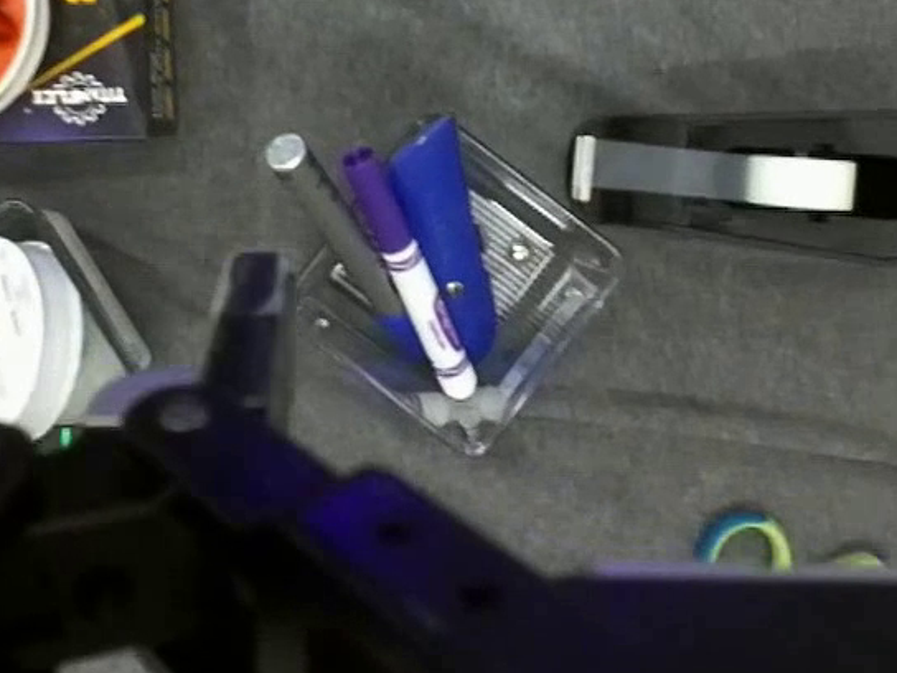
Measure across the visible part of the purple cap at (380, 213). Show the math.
True size ≈ 4.4 cm
Endpoints: (356, 147), (395, 252)
Apparent size = sqrt((395 - 356)^2 + (252 - 147)^2) = 112 px
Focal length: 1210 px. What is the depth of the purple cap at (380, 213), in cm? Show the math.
Distance = focal length * true size / apparent size = 1210 * 4.4 / 112 = 47.5 cm
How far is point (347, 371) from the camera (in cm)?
54.4
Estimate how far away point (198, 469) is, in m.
0.106
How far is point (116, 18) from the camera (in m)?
0.478
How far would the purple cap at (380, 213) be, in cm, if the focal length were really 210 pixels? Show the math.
Distance = focal length * true size / apparent size = 210 * 4.4 / 112 = 8.3 cm
